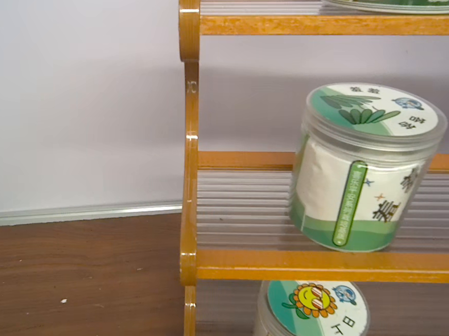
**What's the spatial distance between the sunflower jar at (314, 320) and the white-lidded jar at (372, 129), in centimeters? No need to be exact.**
around 14 cm

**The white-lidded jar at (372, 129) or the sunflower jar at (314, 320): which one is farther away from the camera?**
the sunflower jar

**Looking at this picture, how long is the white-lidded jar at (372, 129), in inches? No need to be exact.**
around 4 in

